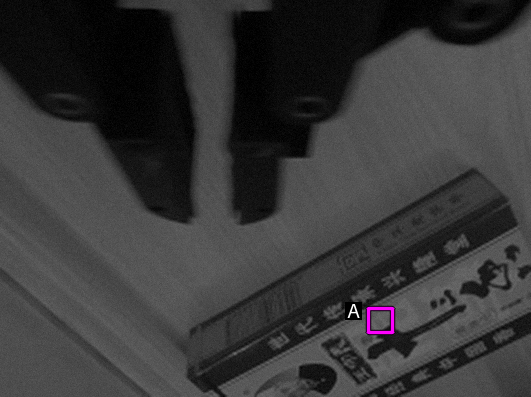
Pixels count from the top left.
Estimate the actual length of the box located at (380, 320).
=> My estimate is 11.8cm.
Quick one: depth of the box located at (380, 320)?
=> It's about 16.3cm away.
